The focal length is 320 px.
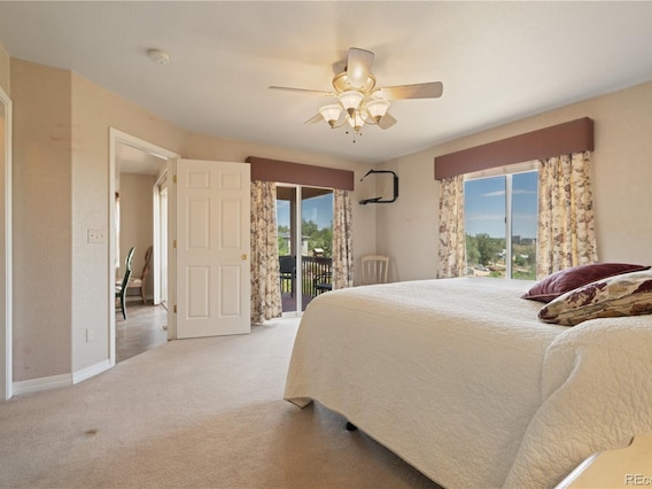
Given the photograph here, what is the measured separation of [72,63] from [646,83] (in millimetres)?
4432

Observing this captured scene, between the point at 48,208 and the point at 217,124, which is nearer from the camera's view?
the point at 48,208

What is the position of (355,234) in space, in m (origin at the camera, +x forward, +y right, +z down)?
(5.30, 0.48, -0.16)

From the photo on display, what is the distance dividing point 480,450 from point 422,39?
7.40ft

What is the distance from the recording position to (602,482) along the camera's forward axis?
0.56m

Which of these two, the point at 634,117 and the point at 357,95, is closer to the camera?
the point at 357,95

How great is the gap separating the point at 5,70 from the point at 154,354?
8.24 ft

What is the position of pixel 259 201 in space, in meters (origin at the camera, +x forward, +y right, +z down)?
(4.36, -0.88, -0.58)

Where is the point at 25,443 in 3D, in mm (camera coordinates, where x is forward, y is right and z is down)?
(1773, -1617, 1074)

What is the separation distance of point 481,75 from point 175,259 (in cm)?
351

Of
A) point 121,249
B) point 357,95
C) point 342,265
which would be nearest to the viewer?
point 357,95

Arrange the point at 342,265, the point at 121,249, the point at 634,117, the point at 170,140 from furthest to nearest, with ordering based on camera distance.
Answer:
1. the point at 121,249
2. the point at 342,265
3. the point at 170,140
4. the point at 634,117

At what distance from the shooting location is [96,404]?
2198 mm

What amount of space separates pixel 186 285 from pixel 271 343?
1.17 m

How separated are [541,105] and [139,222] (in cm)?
643

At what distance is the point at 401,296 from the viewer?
5.97ft

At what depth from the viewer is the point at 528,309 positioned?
152 centimetres

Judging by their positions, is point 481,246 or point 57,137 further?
point 481,246

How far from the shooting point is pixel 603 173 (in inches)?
111

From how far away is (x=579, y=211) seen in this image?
2919 mm

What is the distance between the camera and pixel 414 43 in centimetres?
211

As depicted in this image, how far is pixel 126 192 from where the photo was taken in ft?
19.9

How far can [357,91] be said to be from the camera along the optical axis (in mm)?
2237
